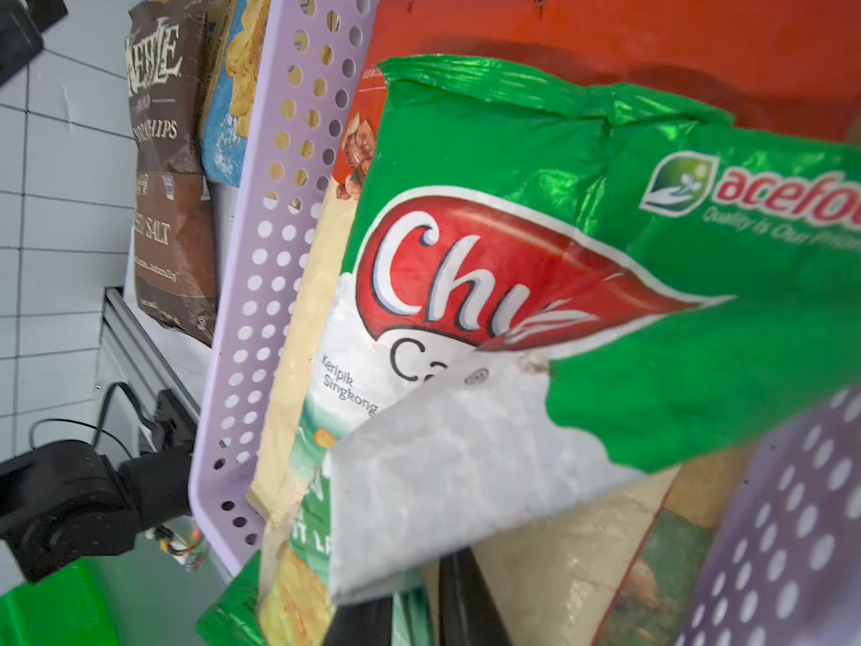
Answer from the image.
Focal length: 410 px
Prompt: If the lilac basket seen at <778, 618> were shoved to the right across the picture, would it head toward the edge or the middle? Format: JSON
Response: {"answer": "the edge"}

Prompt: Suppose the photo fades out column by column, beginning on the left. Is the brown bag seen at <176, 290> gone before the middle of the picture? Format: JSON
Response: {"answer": "yes"}

